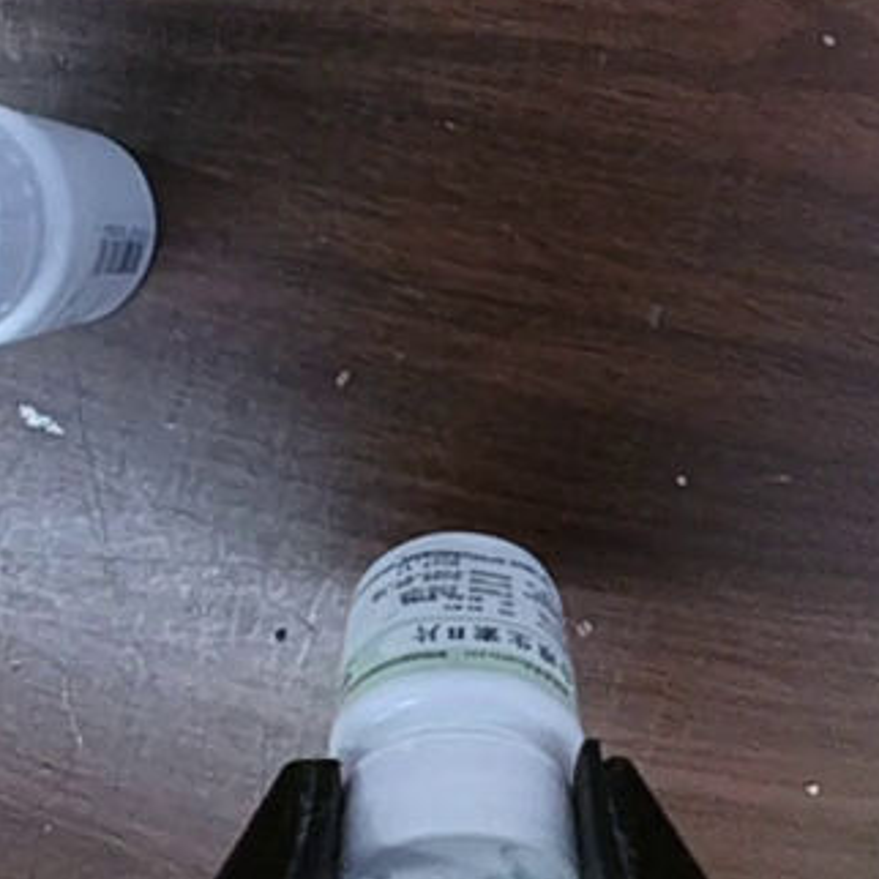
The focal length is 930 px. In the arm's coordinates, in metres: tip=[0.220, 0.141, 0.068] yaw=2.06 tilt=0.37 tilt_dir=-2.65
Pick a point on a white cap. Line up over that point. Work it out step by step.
White cap: pixel (459, 863)
Going straight down, the gripper lands at: (459, 800)
Error right in the picture ≈ 0.001 m
Error up in the picture ≈ 0.003 m
Picture right, in the arm's axes = (cos(yaw), sin(yaw)) = (cos(2.06), sin(2.06)) = (-0.470, 0.883)
Picture up, in the arm's axes = (-sin(yaw), cos(yaw)) = (-0.883, -0.470)
Move = error right × picture right + error up × picture up = 0.001 × (-0.470, 0.883) + 0.003 × (-0.883, -0.470) = (-0.003, -0.001) m
Goal = tip + move = (0.220, 0.141) + (-0.003, -0.001) = (0.217, 0.140) m
Length of the move = √((-0.003)² + (-0.001)²) = 0.003 m
Already lined up (within 0.02 m)? 0.003 < 0.02, so yes
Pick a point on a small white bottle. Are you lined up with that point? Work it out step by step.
Small white bottle: pixel (459, 732)
Going straight down, the gripper lands at: (459, 800)
Error right in the picture ≈ 0.001 m
Error up in the picture ≈ 0.012 m
Picture right, in the arm's axes = (cos(yaw), sin(yaw)) = (cos(2.06), sin(2.06)) = (-0.470, 0.883)
Picture up, in the arm's axes = (-sin(yaw), cos(yaw)) = (-0.883, -0.470)
Move = error right × picture right + error up × picture up = 0.001 × (-0.470, 0.883) + 0.012 × (-0.883, -0.470) = (-0.011, -0.005) m
Goal = tip + move = (0.220, 0.141) + (-0.011, -0.005) = (0.209, 0.136) m
Length of the move = √((-0.011)² + (-0.005)²) = 0.012 m
Lined up (within 0.02 m)? 0.012 < 0.02, so yes
